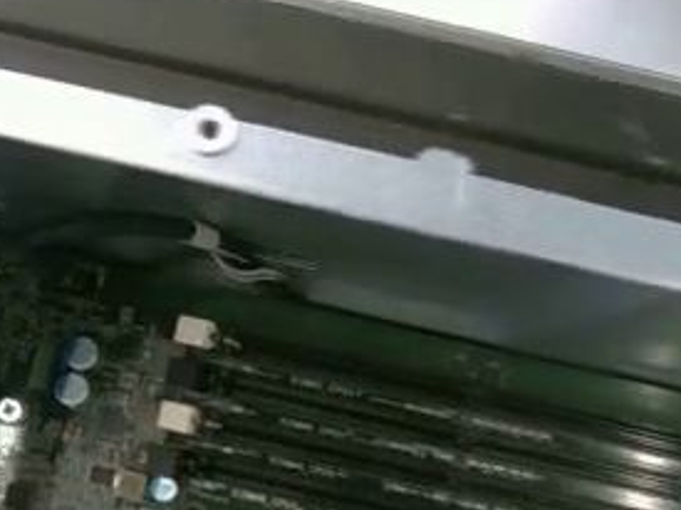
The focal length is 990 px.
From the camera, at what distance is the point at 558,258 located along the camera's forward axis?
98mm

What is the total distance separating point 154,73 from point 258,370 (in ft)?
0.49

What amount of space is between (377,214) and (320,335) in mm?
148

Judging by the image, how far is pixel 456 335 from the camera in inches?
9.30

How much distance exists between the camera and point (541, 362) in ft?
0.81

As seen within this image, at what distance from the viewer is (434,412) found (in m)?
0.24

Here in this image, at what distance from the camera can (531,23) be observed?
0.29 metres

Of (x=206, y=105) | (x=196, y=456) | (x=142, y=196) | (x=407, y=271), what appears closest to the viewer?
(x=206, y=105)

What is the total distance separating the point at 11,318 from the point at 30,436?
3.0cm

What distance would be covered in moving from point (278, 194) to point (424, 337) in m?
0.14

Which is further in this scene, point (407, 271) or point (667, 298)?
point (407, 271)

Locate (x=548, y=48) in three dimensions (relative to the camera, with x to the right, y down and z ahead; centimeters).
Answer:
(5.7, -5.6, 28.6)

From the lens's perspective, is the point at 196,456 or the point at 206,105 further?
the point at 196,456

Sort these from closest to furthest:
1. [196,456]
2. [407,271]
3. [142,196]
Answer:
[142,196] < [407,271] < [196,456]

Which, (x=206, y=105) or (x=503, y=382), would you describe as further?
(x=503, y=382)

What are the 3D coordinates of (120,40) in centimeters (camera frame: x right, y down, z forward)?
(-2.1, -2.0, 9.6)

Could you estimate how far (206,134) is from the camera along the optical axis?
97 mm

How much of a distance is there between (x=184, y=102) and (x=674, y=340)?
0.426 feet

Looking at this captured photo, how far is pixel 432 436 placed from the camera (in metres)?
0.24

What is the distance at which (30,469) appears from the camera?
0.23 metres

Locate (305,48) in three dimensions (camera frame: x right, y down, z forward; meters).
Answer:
(-0.004, -0.020, 0.098)

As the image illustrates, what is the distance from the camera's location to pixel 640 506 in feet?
0.79
